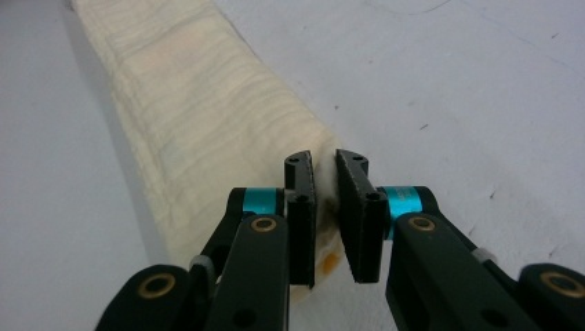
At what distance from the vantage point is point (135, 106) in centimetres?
16.8

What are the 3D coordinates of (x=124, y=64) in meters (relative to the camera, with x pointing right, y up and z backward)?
(-0.103, 0.062, -0.184)

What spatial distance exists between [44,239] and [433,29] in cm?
24.0

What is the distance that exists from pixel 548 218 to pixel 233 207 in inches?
4.91

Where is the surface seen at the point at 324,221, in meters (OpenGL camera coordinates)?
(0.011, -0.018, -0.098)

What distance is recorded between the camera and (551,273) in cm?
5.3

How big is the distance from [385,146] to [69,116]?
0.194 meters

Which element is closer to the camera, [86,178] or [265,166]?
[265,166]

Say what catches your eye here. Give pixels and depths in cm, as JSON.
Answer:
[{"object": "cloth", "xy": [200, 104], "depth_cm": 15.7}]

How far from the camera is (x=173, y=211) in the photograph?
5.24 inches

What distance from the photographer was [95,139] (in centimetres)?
17.8

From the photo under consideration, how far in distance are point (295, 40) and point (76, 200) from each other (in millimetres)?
155

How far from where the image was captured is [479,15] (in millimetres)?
169

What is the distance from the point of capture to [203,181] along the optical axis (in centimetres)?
13.2

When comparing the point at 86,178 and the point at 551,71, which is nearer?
the point at 551,71

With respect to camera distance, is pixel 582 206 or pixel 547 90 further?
pixel 547 90

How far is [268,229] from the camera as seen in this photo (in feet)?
0.220

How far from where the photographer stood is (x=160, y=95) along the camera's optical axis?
6.55 inches
